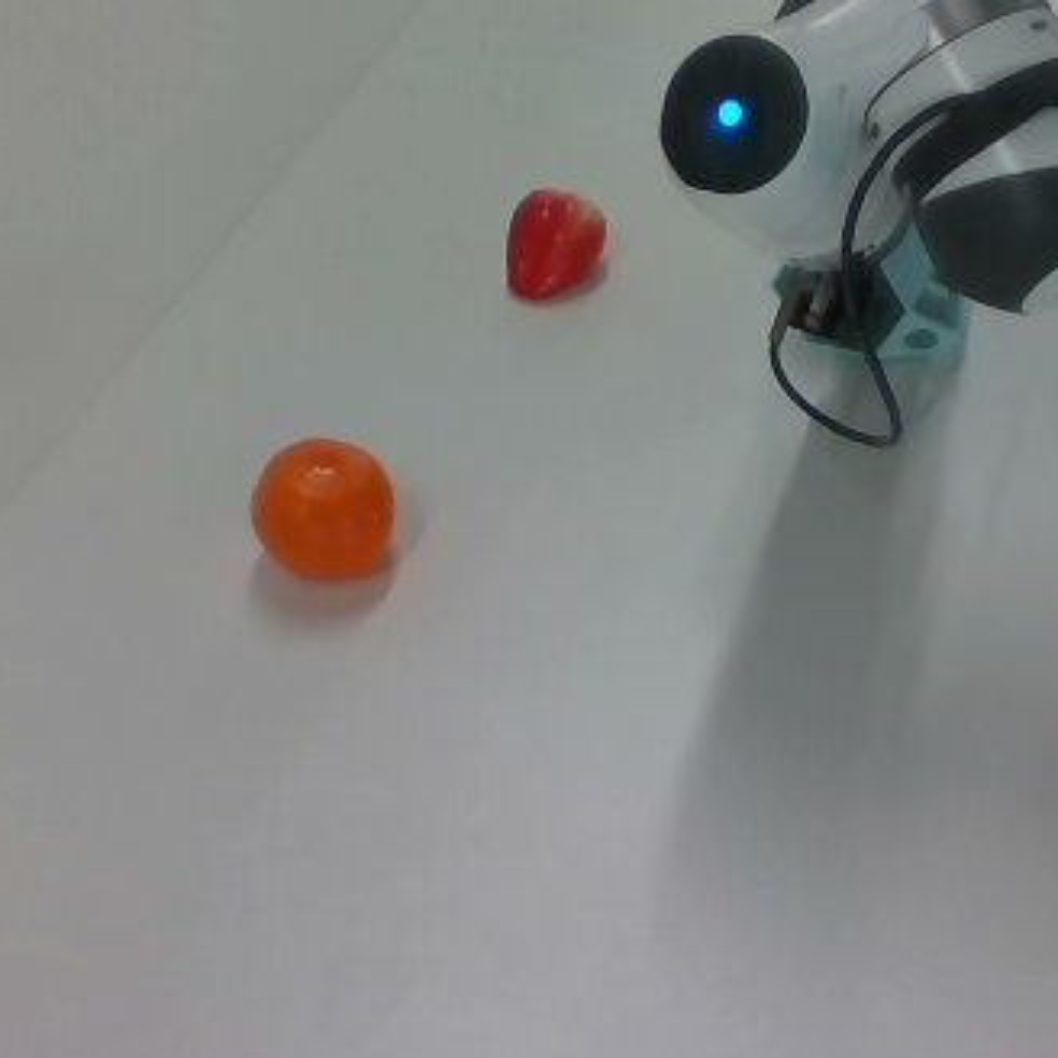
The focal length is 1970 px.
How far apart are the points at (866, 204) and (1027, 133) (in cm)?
11.8
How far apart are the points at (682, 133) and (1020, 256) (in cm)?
15.0
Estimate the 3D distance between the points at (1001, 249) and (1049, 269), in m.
0.022
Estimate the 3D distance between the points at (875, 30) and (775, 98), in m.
0.054
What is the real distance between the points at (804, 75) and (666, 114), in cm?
6.4
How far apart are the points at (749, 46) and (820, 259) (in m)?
0.155
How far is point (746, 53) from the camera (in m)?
0.827
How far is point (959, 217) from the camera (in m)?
0.826
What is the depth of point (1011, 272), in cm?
81.9
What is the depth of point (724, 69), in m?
0.830
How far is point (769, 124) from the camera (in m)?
0.819
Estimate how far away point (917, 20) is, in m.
0.830
